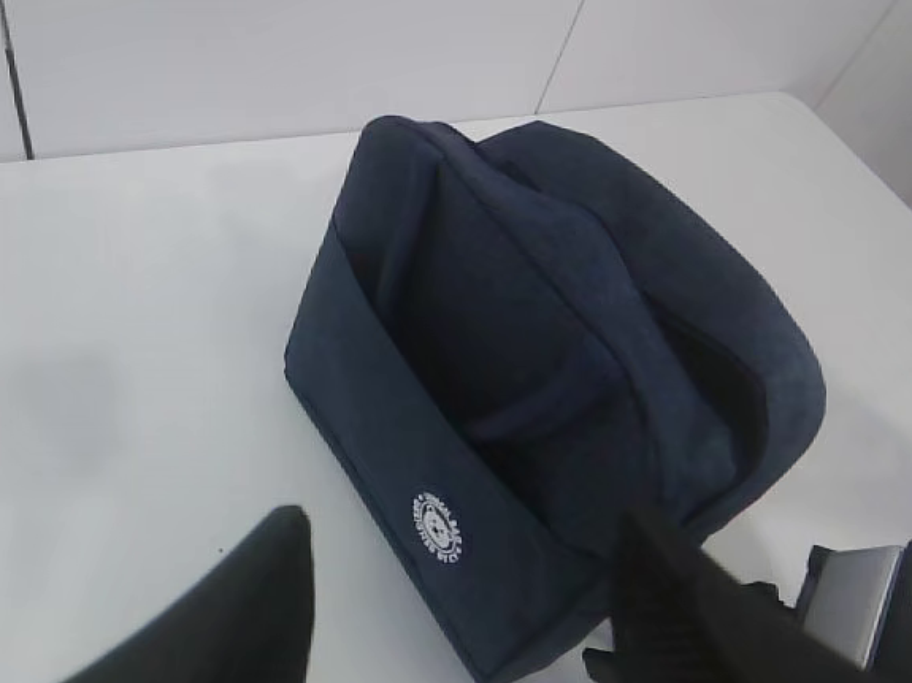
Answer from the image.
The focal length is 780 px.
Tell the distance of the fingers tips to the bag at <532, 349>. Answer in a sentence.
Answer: Measured at the fingertips, my distance to the bag at <532, 349> is 16.2 cm.
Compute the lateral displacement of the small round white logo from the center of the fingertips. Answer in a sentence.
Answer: The sideways correction needed to align the end effector with the small round white logo is 1.1 cm left.
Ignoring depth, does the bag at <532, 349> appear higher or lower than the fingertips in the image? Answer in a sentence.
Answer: In the image, the bag at <532, 349> appears higher than the fingertips.
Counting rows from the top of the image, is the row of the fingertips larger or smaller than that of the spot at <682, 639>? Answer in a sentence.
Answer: The row number is smaller for the fingertips.
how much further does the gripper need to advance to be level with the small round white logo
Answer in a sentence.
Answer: The approach depth from the fingertips to the small round white logo is about 19.8 cm.
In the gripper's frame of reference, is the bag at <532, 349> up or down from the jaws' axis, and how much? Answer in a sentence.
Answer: The up/down move of the end effector in its own frame that lines it up with the bag at <532, 349> is 2.5 cm down.
